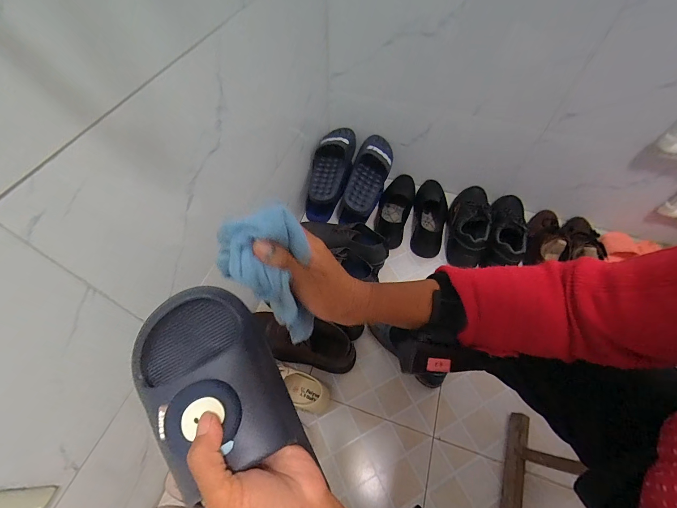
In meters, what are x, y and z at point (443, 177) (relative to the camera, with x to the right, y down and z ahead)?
(0.364, -0.264, 1.051)

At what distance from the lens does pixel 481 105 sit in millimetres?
810

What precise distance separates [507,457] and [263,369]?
657 mm

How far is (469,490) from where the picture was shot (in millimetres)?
631

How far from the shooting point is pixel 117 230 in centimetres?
40.9

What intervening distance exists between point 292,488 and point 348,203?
0.741 meters

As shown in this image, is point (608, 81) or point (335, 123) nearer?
point (608, 81)

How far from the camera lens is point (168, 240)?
44.6 centimetres

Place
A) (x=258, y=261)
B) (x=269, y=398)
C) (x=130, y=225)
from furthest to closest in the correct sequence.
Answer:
(x=130, y=225)
(x=269, y=398)
(x=258, y=261)

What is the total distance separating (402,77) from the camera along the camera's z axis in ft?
2.924

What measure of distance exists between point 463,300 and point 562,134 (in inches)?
31.98

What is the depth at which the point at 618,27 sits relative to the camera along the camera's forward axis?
610 millimetres

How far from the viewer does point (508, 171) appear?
3.195ft

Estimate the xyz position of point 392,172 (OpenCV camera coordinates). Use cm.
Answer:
(19.4, -29.5, 110.4)

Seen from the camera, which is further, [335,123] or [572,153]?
[335,123]

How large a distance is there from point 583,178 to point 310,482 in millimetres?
1079

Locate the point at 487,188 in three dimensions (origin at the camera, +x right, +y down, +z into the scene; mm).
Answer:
(512, -225, 1044)

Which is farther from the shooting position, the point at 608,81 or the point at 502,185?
the point at 502,185

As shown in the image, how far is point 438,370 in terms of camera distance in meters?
0.287

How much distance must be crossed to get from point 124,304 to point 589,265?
0.560m

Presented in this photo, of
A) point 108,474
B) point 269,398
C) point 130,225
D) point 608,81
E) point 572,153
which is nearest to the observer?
point 269,398

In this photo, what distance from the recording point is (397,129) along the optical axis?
100.2 centimetres

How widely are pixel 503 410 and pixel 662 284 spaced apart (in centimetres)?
57.9
